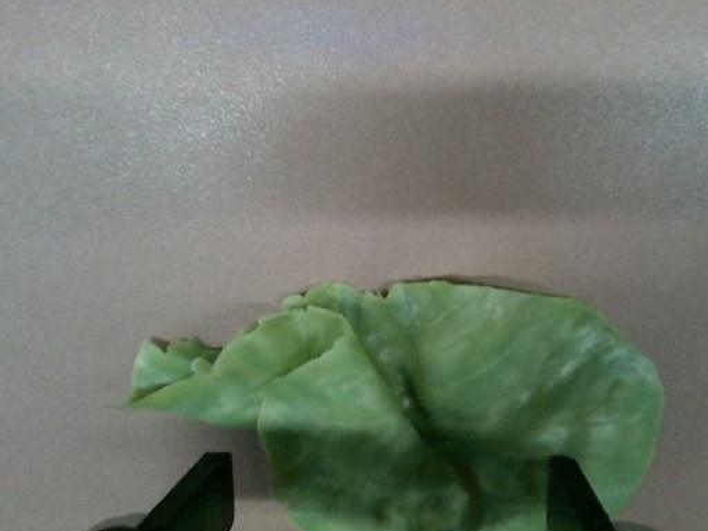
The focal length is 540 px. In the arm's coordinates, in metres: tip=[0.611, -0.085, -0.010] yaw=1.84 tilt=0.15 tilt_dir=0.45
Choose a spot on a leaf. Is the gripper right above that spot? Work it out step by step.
Leaf: pixel (434, 427)
Going straight down, the gripper lands at: (391, 483)
Error right in the image ~ 0.013 m
Error up in the image ~ 0.025 m
Image right, in the arm's axes = (cos(yaw), sin(yaw)) = (cos(1.84), sin(1.84)) = (-0.266, 0.964)
Image up, in the arm's axes = (-sin(yaw), cos(yaw)) = (-0.964, -0.266)
Move = error right * image right + error up * image up = 0.013 * (-0.266, 0.964) + 0.025 * (-0.964, -0.266) = (-0.028, 0.006) m
New position = tip + move = (0.611, -0.085) + (-0.028, 0.006) = (0.583, -0.079) m
Distance to move = sqrt((-0.028)**2 + 0.006**2) = 0.029 m
Lined up (within 0.02 m)? 0.029 >= 0.02, so no
